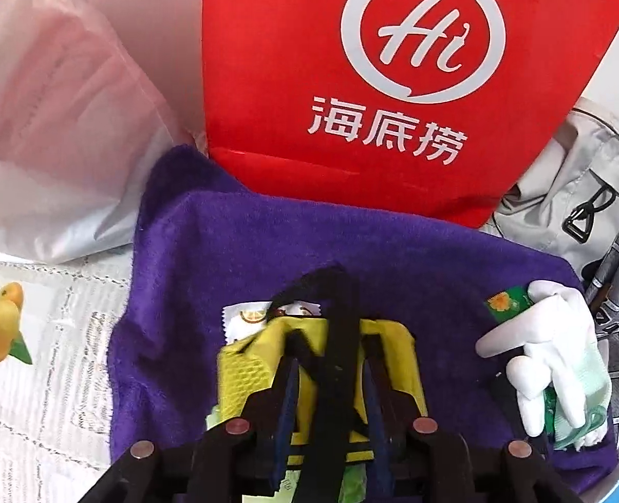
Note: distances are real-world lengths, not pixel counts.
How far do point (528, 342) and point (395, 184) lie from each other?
14.0 cm

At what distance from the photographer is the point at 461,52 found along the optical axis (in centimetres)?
12.6

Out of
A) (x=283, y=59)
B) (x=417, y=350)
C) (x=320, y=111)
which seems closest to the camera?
(x=283, y=59)

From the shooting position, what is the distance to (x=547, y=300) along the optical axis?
6.24 inches

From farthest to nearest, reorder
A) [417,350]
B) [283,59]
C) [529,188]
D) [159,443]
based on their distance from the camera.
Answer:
[529,188] → [417,350] → [283,59] → [159,443]

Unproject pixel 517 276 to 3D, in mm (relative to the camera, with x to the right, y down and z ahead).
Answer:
(177, 17, 228)

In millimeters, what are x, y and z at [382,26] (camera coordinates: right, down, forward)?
(33, -112, 123)

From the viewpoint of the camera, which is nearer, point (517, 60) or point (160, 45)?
point (517, 60)

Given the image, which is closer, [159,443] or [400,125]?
[159,443]

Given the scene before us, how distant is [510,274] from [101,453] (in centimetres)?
32.5

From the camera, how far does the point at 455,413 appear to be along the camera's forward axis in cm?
16.9

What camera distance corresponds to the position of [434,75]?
0.141 m

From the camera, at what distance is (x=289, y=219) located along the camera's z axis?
0.198 meters

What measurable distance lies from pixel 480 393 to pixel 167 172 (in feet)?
0.850

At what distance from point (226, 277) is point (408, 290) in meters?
0.123

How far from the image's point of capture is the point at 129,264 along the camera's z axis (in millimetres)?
196

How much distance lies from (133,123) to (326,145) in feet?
0.394

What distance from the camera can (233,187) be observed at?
211 millimetres

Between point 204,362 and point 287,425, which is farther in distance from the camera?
point 204,362

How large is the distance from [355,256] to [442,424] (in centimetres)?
12.5

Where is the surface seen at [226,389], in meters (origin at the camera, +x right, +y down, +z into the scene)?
(-0.034, 0.055, 0.115)

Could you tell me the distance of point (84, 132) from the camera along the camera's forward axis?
4.92 inches

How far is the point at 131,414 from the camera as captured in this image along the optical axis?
11.5cm
